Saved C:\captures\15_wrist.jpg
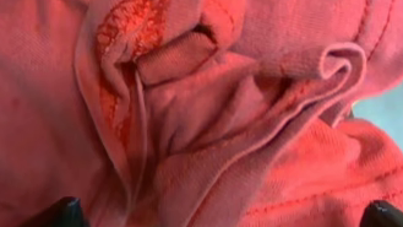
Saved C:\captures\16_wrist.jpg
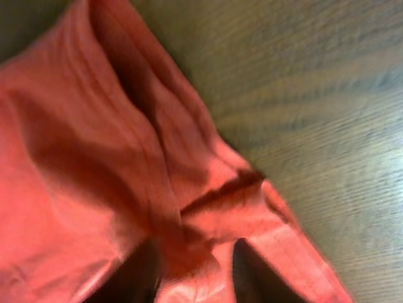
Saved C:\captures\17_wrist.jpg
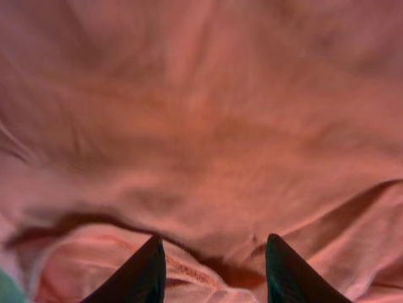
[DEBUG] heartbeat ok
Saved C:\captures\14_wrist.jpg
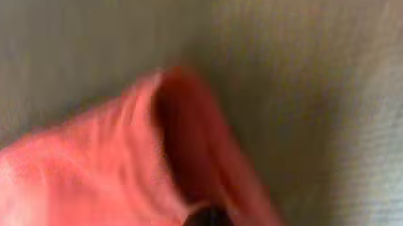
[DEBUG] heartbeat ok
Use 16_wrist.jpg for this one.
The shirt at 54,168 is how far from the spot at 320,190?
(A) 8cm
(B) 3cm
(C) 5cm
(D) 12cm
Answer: D
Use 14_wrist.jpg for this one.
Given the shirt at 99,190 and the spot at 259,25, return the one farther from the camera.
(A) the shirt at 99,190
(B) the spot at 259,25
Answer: A
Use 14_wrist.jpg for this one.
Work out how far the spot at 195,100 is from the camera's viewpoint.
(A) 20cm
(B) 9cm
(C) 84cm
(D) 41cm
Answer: B
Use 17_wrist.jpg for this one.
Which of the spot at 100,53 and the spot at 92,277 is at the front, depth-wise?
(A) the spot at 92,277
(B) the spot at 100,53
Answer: B
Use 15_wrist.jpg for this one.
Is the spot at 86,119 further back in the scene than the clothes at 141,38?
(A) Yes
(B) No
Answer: A
